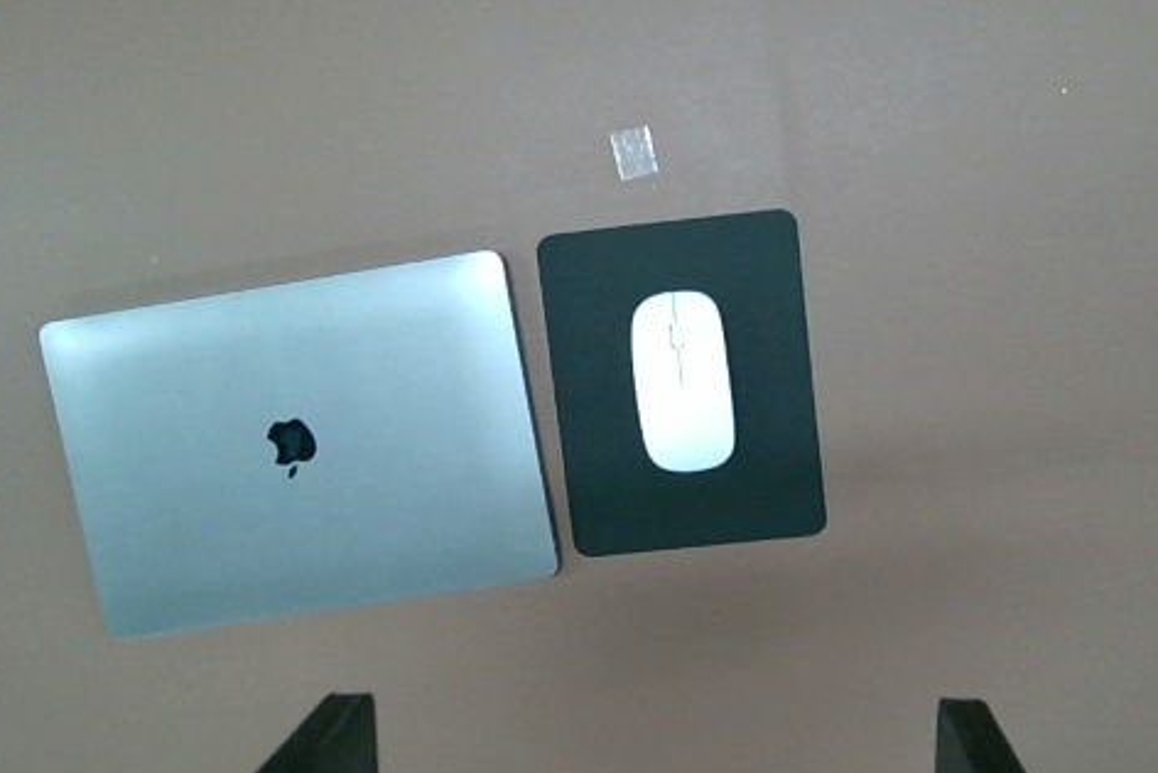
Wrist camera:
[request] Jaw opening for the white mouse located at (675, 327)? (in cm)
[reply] I'd say 5.7 centimetres.
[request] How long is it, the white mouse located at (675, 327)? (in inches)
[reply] 4.5 inches, roughly.
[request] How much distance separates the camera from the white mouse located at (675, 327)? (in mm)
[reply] 595 millimetres.
